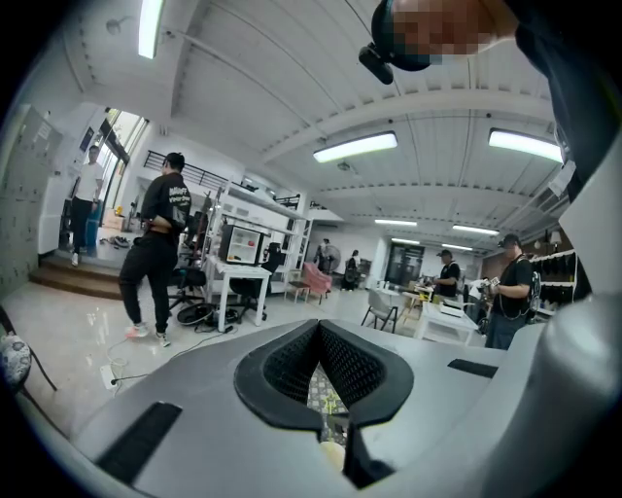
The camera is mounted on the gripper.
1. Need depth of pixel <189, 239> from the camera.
approximately 8.5 feet
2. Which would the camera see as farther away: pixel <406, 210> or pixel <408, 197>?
pixel <406, 210>
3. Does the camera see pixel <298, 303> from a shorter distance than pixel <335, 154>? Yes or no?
no
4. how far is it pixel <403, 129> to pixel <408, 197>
approximately 6.4 feet
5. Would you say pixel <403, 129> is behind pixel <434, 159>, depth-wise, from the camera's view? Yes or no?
no
